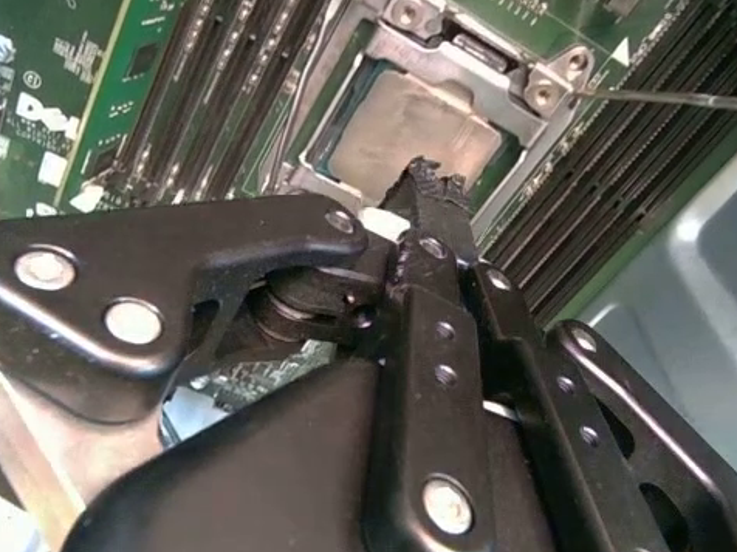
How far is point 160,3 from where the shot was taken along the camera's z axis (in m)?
0.151

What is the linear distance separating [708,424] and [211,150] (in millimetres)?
165

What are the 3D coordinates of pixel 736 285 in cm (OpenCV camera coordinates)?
(10.8, 0.3, 17.7)

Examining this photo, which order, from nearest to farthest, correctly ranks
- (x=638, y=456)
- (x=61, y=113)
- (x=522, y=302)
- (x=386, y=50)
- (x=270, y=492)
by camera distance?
1. (x=270, y=492)
2. (x=638, y=456)
3. (x=522, y=302)
4. (x=386, y=50)
5. (x=61, y=113)

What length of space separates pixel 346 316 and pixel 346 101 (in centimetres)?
9.4

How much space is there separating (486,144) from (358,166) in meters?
0.040

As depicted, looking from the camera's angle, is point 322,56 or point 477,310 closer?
point 477,310

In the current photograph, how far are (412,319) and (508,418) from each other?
2.1 centimetres

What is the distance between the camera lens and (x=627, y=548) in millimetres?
68

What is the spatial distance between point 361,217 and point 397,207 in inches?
0.98

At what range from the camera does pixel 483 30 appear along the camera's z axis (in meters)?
0.166

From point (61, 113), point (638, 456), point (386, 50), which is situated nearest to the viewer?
point (638, 456)

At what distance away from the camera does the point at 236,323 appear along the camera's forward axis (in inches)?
4.21

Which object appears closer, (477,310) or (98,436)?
(98,436)

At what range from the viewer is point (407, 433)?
6.9 cm

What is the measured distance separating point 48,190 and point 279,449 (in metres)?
0.177

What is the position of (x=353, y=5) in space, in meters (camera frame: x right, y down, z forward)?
(-0.004, -0.075, 0.167)

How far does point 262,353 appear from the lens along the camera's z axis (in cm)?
10.8

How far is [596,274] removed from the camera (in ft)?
0.718

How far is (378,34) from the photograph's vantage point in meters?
0.166

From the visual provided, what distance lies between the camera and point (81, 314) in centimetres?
6.6

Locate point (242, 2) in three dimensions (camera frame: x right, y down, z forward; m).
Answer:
(-0.035, -0.076, 0.166)

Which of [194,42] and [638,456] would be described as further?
[194,42]
